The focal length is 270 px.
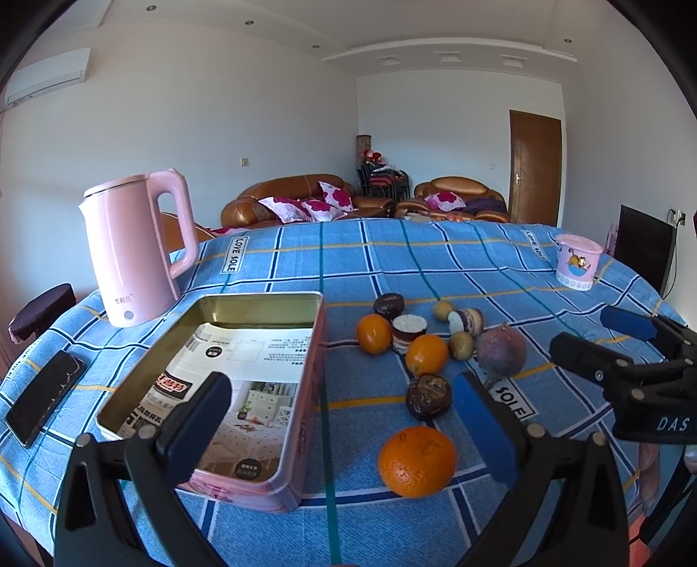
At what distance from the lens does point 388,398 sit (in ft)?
0.66

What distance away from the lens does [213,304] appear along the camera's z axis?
0.29 metres

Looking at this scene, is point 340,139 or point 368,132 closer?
point 340,139

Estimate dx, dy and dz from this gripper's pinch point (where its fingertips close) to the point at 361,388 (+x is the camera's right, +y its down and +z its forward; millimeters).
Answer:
(18, 40, 82)

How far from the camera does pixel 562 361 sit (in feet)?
0.33

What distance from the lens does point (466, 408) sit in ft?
0.29

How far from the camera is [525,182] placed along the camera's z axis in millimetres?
3113

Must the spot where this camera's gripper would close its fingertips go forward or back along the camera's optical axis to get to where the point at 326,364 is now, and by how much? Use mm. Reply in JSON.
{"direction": "forward", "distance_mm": 113}

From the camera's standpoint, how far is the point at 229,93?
6.483 feet

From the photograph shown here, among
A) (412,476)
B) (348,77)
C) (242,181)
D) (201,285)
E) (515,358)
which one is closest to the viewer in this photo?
(412,476)

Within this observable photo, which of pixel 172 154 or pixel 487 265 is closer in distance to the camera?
pixel 487 265

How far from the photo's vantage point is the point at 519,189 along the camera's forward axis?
10.517ft

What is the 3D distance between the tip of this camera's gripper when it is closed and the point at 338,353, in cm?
12.7

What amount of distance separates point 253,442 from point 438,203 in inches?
138.40

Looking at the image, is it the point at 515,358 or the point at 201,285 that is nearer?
the point at 515,358

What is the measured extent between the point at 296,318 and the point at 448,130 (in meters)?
4.43

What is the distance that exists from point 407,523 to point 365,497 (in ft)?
0.10

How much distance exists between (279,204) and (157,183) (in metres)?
2.13

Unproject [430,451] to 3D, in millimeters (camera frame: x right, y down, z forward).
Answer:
(49, 84, 123)

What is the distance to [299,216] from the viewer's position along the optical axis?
2278 millimetres

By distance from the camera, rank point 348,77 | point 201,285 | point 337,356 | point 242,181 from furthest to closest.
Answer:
point 348,77 → point 242,181 → point 201,285 → point 337,356

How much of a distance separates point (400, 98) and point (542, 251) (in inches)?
174.93

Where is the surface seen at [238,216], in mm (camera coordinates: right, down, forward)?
(-946, -751, 2257)

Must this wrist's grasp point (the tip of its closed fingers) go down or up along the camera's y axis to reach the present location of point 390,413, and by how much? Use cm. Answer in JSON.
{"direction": "down", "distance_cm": 5.3}

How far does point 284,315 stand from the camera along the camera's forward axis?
288mm

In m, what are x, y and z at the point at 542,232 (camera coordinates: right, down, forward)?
(0.482, -0.158, 0.489)

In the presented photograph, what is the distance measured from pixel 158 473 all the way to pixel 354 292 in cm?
33.3
